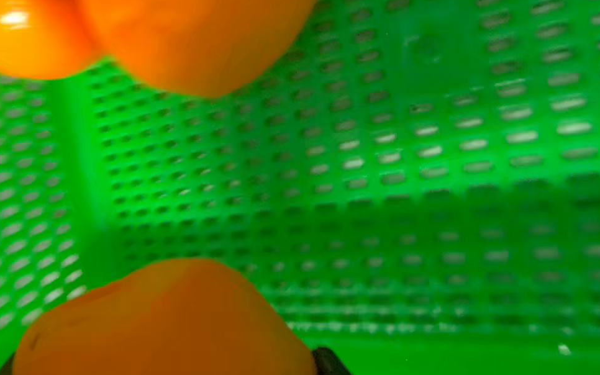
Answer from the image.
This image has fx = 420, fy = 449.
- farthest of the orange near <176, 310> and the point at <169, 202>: The point at <169, 202>
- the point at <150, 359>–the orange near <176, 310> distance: 10 mm
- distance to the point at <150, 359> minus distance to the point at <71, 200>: -105 mm
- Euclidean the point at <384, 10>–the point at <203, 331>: 115 mm
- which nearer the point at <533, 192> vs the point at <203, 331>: The point at <203, 331>
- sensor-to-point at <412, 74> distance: 149 mm
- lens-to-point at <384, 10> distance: 147 mm
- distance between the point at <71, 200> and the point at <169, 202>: 48 mm
